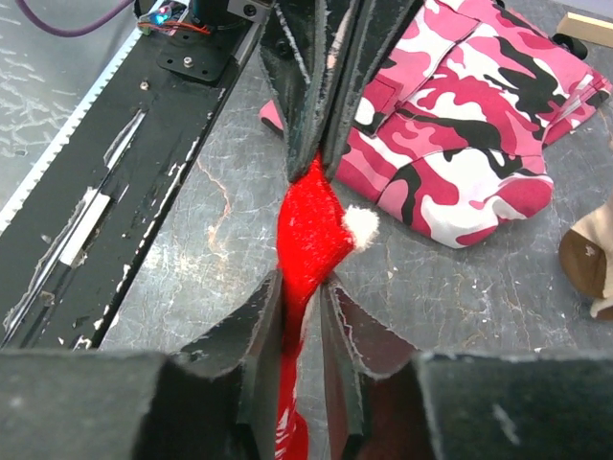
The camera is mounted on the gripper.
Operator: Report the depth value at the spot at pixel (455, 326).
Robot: Roughly 14.2 inches.
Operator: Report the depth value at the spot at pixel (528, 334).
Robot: Roughly 14.3 inches.
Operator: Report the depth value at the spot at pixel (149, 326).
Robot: Roughly 13.2 inches.
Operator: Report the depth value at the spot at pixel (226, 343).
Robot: Roughly 3.2 inches.
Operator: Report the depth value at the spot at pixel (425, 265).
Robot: Roughly 15.0 inches.
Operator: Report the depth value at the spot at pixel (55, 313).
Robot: Roughly 13.0 inches.
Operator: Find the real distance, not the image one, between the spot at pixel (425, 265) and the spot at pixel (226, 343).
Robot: Roughly 12.8 inches.
